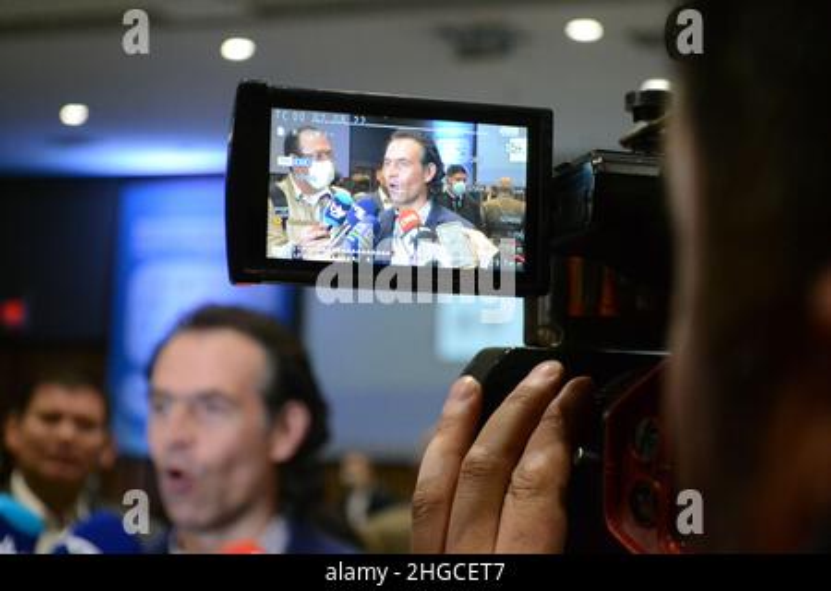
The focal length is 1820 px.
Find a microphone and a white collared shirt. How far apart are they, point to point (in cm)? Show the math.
Microphone: at (98, 536), depth ≈ 160.9 cm
White collared shirt: at (264, 542), depth ≈ 183.5 cm
Difference across the image ≈ 13.3 cm
Depth difference = 183.5 - 160.9 = 22.6 cm
Distance = sqrt(difference across the image^2 + depth difference^2) = sqrt(13.3^2 + 22.6^2) = 26.2 cm
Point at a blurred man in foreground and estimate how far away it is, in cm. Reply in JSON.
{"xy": [237, 436], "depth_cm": 190.8}
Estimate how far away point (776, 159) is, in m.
0.819
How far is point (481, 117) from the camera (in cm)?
116.1
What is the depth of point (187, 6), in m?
2.518
